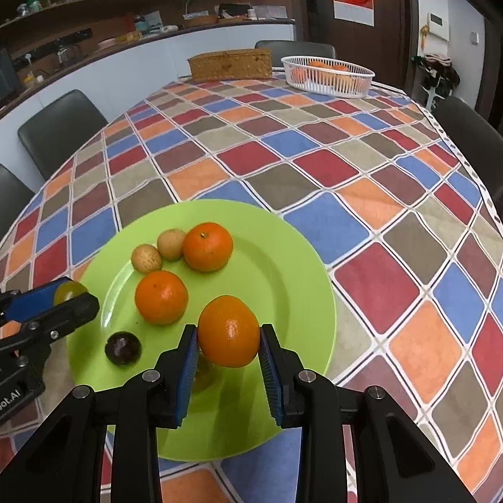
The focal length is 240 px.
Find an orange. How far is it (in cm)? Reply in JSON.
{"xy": [229, 331], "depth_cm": 10.6}
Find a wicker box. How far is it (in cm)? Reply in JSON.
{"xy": [230, 64], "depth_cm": 53.5}
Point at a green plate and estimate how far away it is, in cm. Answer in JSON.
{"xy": [287, 271], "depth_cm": 18.3}
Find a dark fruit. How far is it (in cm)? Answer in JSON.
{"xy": [123, 347], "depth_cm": 15.4}
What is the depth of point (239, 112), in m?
0.405
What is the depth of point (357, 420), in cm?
6.0
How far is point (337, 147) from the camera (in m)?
0.298
